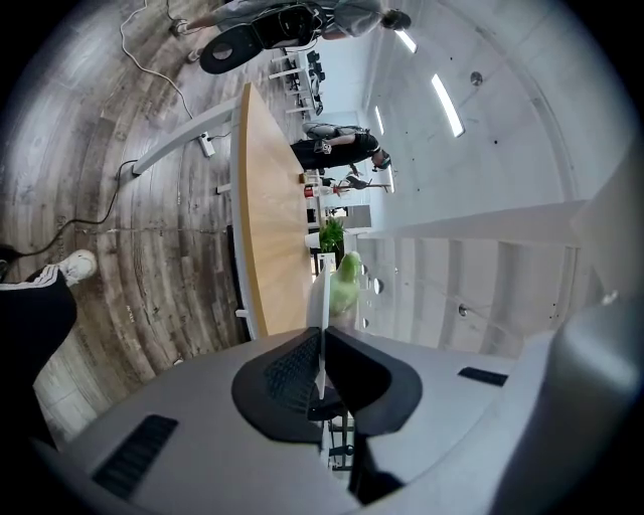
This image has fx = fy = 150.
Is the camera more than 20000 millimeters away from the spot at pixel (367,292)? no
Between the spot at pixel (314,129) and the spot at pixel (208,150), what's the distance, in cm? 109.6 centimeters
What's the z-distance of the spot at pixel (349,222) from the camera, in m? 5.986 meters
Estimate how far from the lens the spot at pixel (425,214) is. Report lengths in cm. 387.9 centimeters
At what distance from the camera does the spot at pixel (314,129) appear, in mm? 1365 millimeters
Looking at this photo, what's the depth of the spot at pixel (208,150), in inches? 32.5 inches
